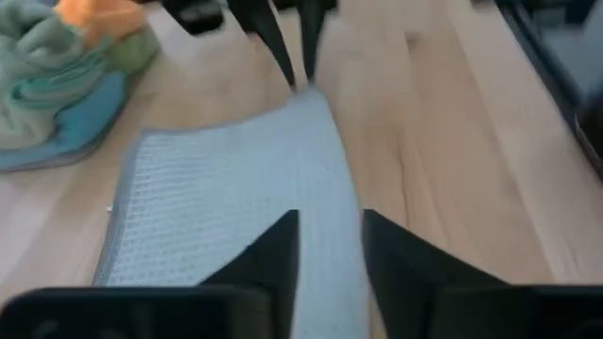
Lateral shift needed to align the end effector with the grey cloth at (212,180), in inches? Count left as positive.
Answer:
3.4
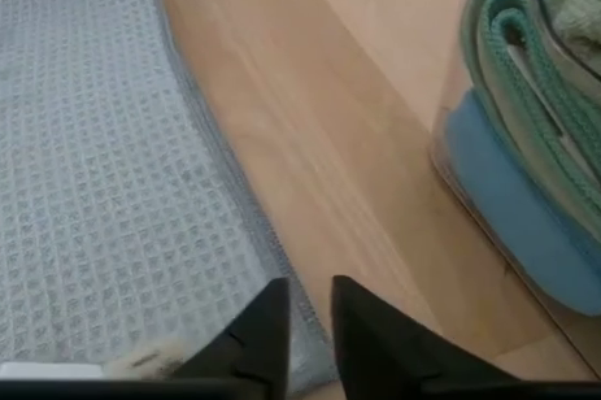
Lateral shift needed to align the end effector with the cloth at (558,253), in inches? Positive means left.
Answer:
-3.2
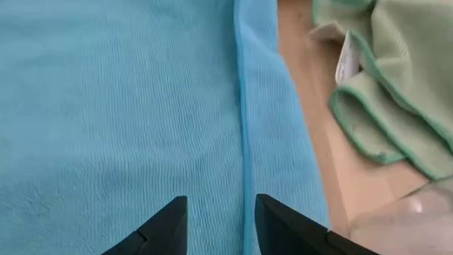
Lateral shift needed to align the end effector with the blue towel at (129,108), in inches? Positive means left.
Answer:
2.2
